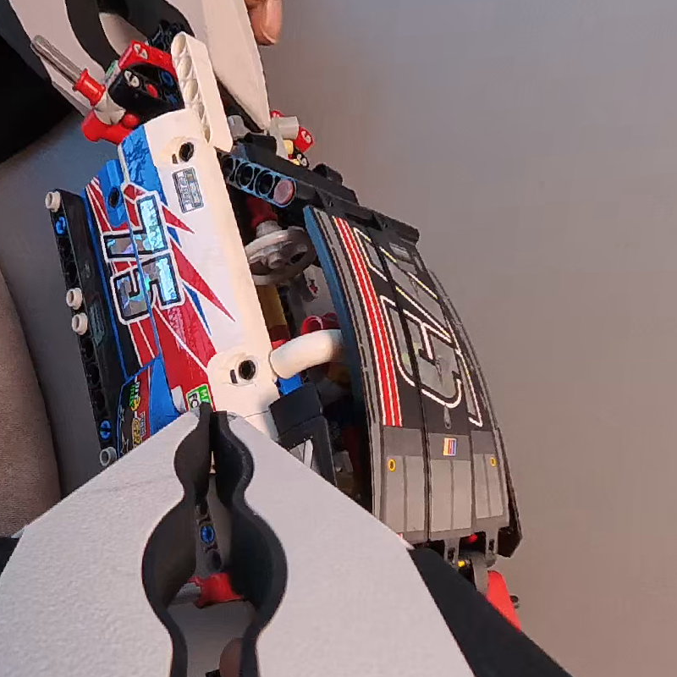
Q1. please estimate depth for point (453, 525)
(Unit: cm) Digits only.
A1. 16.7

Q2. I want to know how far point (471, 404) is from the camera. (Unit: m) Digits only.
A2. 0.191

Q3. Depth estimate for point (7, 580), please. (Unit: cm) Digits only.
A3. 7.8

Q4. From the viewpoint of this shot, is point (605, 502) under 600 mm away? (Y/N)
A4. Y

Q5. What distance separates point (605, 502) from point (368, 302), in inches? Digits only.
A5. 4.9

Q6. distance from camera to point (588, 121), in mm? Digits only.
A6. 273

